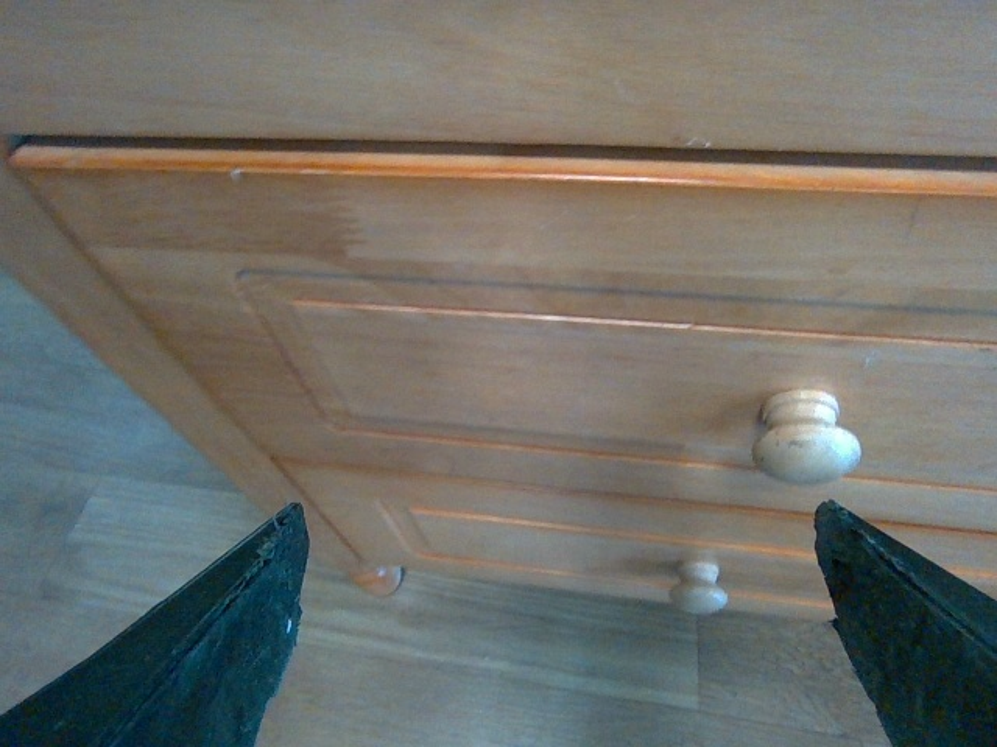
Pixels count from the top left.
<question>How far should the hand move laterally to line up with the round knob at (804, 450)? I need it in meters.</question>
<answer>0.065 meters to the right</answer>
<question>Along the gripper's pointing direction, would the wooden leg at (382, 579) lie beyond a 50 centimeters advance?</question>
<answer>no</answer>
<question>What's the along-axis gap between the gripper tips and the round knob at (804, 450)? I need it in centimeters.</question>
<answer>4.5 centimeters</answer>
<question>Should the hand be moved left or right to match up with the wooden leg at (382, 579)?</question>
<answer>left</answer>
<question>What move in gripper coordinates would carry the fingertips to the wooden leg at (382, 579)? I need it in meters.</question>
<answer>0.094 meters to the left, 0.279 meters down, 0.239 meters forward</answer>
